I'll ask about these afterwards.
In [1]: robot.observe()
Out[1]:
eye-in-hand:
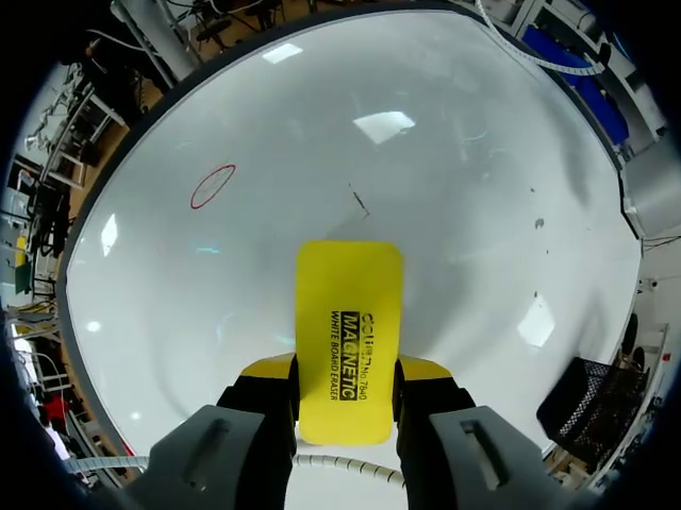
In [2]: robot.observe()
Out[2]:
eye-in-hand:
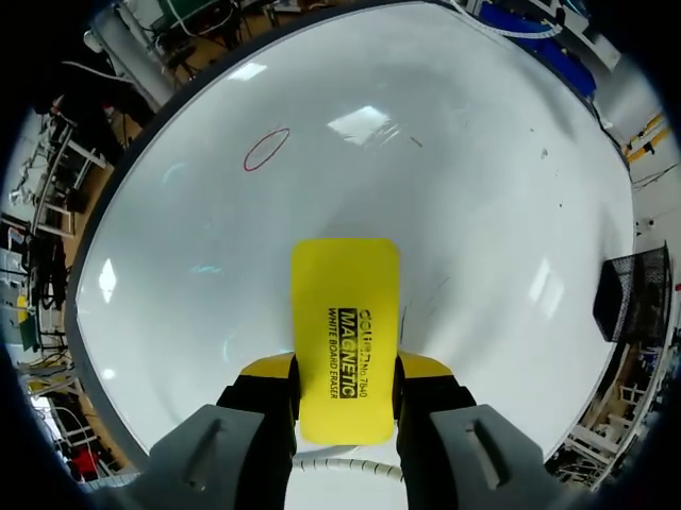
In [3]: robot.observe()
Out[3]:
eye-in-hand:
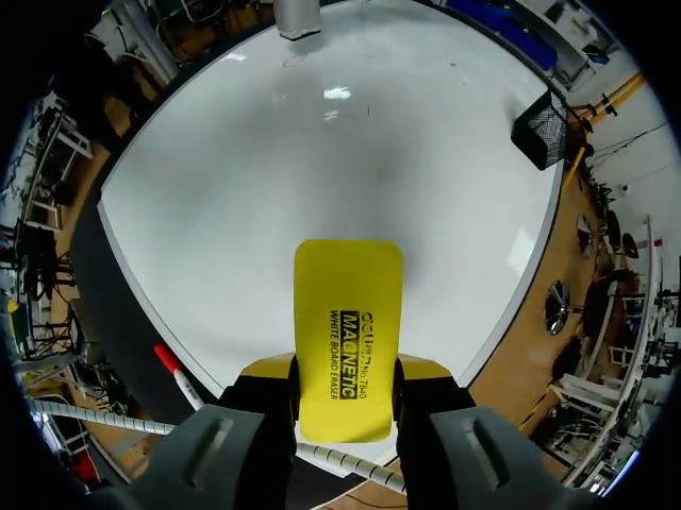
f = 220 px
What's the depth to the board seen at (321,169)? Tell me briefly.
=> Around 8.0 in.
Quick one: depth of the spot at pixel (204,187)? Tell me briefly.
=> Roughly 7.8 in from the viewpoint.
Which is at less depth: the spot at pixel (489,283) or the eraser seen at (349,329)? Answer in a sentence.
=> Pretty sure it's the eraser seen at (349,329).
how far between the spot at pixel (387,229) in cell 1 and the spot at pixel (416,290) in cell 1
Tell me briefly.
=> Estimated: 1.6 in.
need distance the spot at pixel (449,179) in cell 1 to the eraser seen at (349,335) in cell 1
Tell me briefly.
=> approx 4.6 in
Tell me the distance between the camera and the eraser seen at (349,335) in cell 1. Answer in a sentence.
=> That's 3.4 in.
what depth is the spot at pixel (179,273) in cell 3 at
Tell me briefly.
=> Close to 7.5 in.
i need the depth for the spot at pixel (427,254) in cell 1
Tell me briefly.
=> Somewhere near 5.0 in.
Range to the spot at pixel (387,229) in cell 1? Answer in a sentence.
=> The depth is 5.1 in.
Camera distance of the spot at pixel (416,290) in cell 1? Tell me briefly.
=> About 4.9 in from the camera.
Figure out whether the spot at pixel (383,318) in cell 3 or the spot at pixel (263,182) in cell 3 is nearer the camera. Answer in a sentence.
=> The spot at pixel (383,318) in cell 3 is closer.
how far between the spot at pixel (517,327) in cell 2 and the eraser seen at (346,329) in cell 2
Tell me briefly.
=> Best guess: 4.8 in.
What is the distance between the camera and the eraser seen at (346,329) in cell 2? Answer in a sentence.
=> The depth is 3.5 in.
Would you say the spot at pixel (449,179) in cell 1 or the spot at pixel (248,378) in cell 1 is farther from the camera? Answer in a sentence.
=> That would be the spot at pixel (449,179) in cell 1.
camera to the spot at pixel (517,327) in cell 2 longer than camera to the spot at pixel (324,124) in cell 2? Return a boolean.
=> False
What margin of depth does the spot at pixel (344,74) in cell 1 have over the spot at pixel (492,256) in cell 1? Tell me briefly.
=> Approximately 0.9 in.
